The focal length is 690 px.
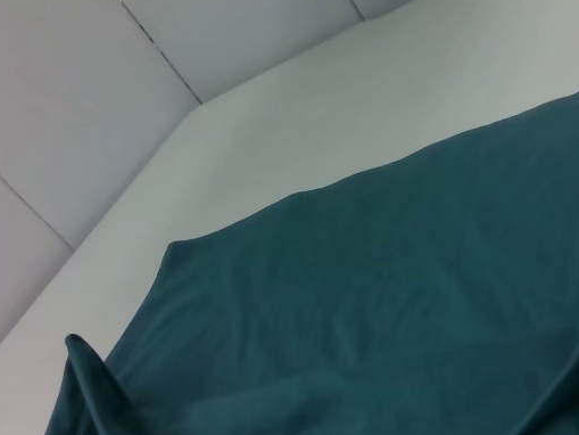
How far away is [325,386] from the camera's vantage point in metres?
0.429

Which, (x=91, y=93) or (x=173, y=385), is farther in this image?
(x=91, y=93)

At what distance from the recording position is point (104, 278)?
848mm

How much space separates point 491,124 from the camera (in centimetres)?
54.8

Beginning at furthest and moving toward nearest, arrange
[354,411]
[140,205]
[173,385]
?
[140,205] > [173,385] > [354,411]

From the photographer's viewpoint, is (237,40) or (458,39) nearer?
(458,39)

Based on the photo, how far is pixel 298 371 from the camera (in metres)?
0.458

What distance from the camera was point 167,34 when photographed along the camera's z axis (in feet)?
3.817

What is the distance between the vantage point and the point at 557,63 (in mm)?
560

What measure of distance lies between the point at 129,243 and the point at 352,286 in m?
0.471

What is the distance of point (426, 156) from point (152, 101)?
2.352 feet

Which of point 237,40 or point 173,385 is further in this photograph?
point 237,40

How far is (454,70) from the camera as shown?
2.214ft

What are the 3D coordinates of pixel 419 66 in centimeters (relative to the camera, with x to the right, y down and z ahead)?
(13.9, -16.2, 73.7)

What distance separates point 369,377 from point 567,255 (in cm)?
13.4

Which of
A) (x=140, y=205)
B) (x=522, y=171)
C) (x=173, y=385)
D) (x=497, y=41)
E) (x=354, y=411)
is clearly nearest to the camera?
(x=354, y=411)

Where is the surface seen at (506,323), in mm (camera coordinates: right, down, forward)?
(119, 58, 376)

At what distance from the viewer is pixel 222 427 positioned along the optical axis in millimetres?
462

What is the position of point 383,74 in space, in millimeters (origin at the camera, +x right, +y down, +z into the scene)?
(108, -164, 784)

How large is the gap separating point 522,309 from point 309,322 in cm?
16.4

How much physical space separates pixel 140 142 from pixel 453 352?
0.863m

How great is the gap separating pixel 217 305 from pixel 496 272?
0.877 feet

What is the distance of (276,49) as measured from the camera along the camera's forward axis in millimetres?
1086
